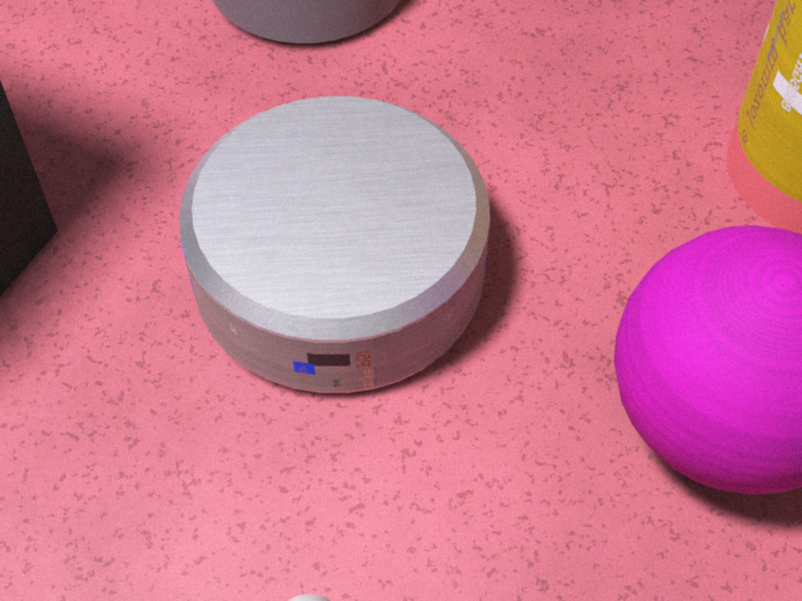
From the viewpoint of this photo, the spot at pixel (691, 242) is 29.5 cm away.
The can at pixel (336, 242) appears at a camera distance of 31.8 cm.
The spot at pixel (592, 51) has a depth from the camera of 40.8 cm.
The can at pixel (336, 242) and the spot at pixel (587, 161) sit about 10.2 cm from each other.
